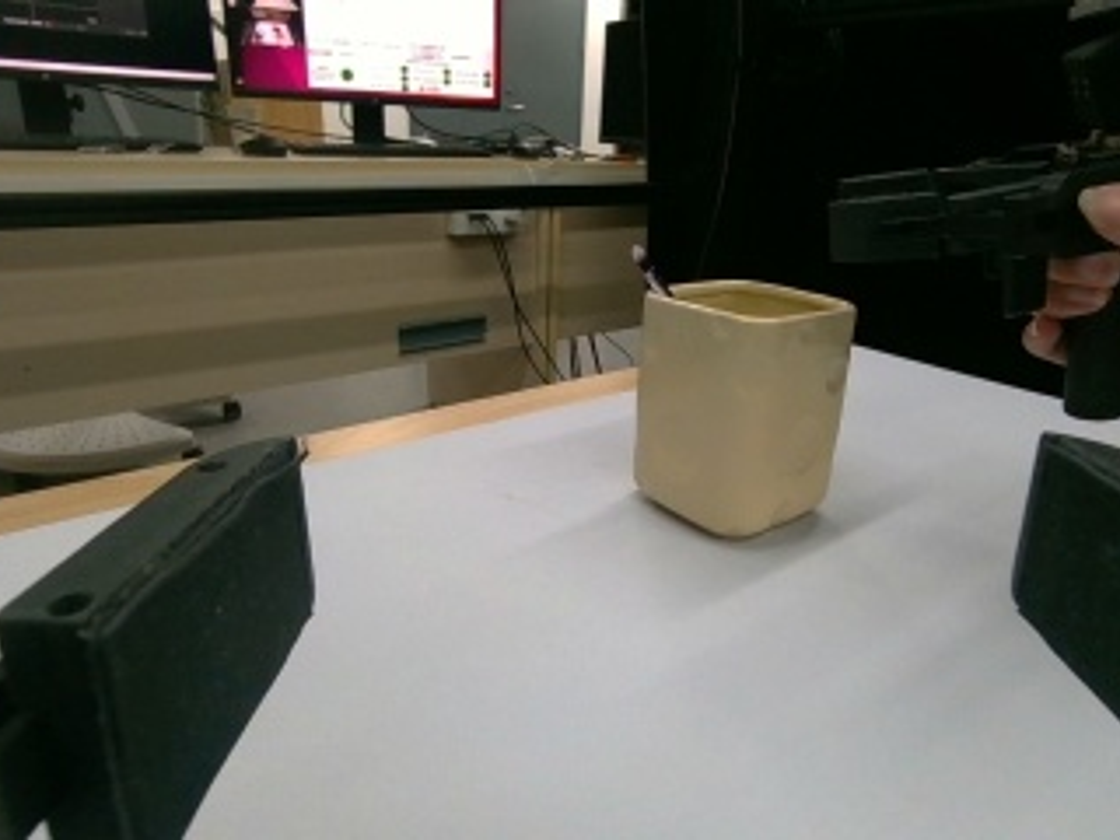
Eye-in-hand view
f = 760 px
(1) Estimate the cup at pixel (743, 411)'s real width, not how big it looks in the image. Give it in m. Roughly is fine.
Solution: 0.10 m.
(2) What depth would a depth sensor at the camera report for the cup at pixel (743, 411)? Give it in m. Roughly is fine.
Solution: 0.34 m.
